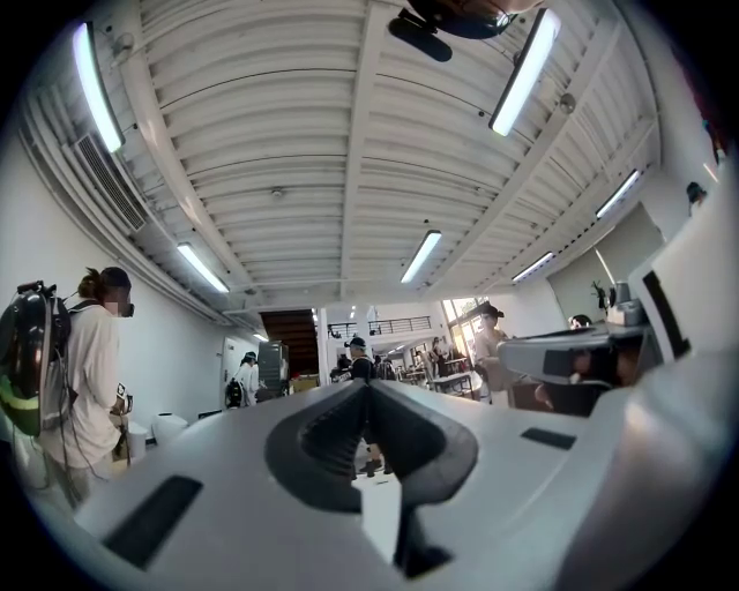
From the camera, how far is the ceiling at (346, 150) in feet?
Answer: 4.1
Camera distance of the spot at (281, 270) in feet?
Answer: 8.6
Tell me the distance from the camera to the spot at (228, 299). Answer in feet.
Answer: 9.8
